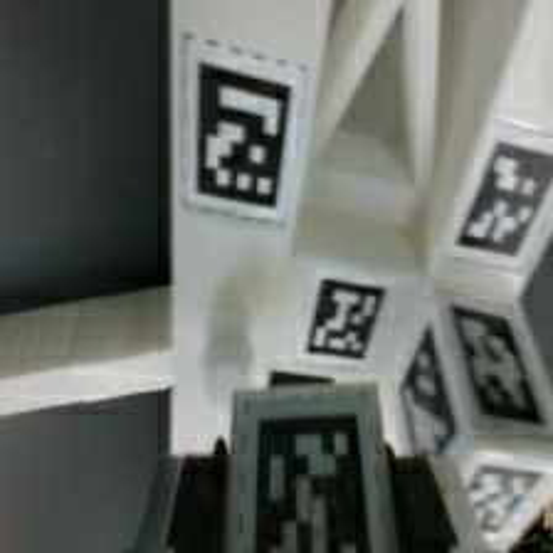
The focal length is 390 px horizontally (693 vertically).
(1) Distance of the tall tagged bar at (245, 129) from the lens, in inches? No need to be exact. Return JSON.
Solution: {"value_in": 4}
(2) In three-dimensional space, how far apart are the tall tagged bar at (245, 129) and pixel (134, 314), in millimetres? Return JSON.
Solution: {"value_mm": 176}
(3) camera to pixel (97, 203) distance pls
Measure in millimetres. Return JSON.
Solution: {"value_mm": 222}
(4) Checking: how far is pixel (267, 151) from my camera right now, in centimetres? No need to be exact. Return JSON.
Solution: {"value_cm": 9}
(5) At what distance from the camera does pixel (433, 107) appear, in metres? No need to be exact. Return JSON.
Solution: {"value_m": 0.10}
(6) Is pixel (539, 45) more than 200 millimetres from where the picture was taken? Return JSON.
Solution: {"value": false}
